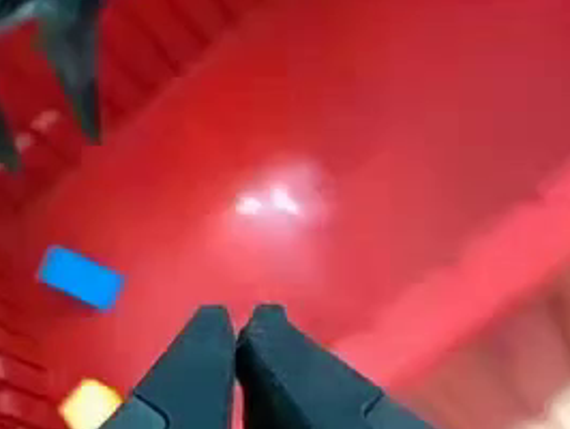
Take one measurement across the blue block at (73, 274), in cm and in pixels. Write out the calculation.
Physical span ≈ 6.6 cm
Edges: (43, 260), (116, 295)
Span in pixels = sqrt((116 - 43)^2 + (295 - 260)^2) = 81 px
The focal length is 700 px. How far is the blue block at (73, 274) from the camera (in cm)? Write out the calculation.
Distance from the camera = focal length * physical span / span in pixels = 700 * 6.6 / 81 = 57.0 cm
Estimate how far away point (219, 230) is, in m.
0.521
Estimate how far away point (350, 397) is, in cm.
7.4
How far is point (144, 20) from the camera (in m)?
0.570
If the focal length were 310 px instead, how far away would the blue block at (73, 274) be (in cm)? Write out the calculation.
Distance from the camera = focal length * physical span / span in pixels = 310 * 6.6 / 81 = 25.3 cm
